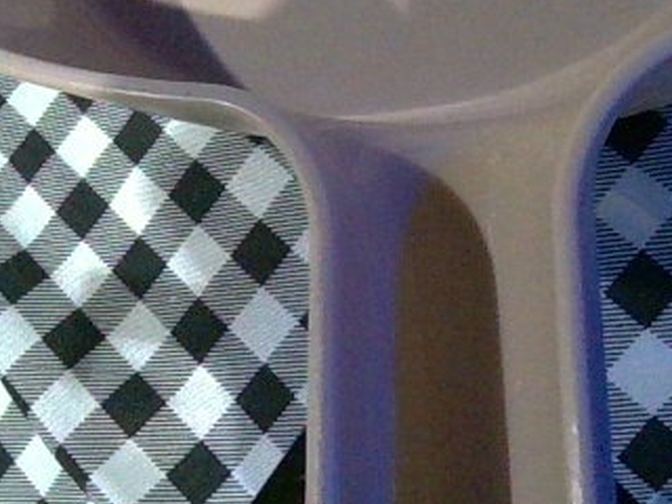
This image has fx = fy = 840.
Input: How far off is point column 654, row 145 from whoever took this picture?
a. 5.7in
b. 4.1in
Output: a
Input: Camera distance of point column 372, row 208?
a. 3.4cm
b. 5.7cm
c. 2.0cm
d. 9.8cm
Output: d
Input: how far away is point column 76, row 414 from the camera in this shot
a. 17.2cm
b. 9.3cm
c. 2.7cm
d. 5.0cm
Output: a
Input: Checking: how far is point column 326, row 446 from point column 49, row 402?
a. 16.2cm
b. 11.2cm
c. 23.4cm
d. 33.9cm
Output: b
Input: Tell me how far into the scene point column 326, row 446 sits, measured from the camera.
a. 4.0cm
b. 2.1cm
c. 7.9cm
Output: c
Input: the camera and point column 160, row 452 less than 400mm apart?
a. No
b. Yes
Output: b
